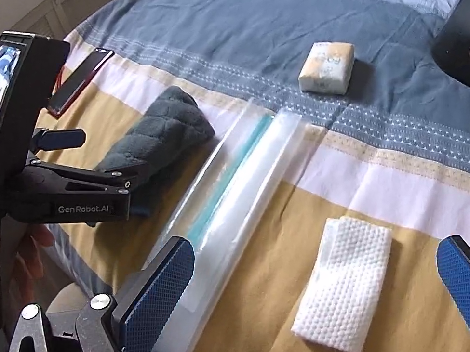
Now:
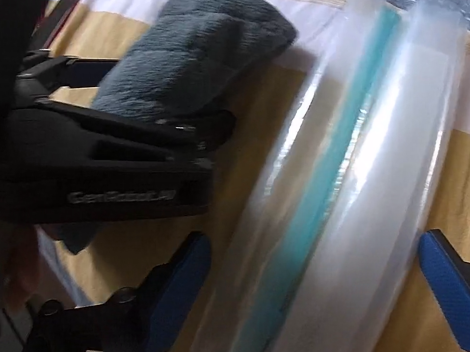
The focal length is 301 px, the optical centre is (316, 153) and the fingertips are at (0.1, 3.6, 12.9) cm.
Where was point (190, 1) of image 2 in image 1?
[162, 109]
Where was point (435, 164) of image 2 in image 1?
[259, 200]
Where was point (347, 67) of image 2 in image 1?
[231, 151]
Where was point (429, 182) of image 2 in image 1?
[253, 209]
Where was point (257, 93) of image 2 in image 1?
[192, 159]
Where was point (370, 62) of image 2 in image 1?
[247, 147]
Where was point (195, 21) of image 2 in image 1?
[163, 122]
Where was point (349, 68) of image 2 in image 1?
[232, 151]
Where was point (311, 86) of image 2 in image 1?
[208, 163]
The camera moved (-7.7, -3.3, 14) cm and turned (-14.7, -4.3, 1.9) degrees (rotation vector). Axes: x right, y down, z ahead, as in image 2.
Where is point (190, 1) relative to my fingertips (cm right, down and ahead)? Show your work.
In image 1: (162, 109)
Lens distortion: too large to triangulate
Estimated depth ≈ 12.0 cm
Right of the camera ≈ -6.0 cm
Down from the camera ≈ -7.2 cm
From the fingertips = (right, down, depth) − fingertips = (-6.0, -7.2, 12.0) − (0.1, 3.6, 12.9) = (-6.1, -10.8, -0.9) cm
If I closed now, would that point be between the fingertips? no
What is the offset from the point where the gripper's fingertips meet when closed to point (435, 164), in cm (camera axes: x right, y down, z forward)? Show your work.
In image 1: (259, 200)
Lens distortion: small
Corrected for the turn = (259, 200) rotated by (14.7, 4.3, -1.9) degrees = (283, 124)
Shift in x = 283 − 435 = -152 px
Pixels from centre = 283 − 316 = -33 px
Depth = (focal length × move right − pixels from centre × move ahead) / shift = (301 × (-7.7) − (-33) × 14) / (-152) = (-2317.7 − (-462)) / (-152) = -1855.7 / (-152) = 12.2 cm
Right of the camera ≈ 5.1 cm
Down from the camera ≈ 0.5 cm
From the fingertips = (right, down, depth) − fingertips = (5.1, 0.5, 12.2) − (0.1, 3.6, 12.9) = (5.0, -3.1, -0.7) cm
If I closed now, would that point be between the fingertips? no
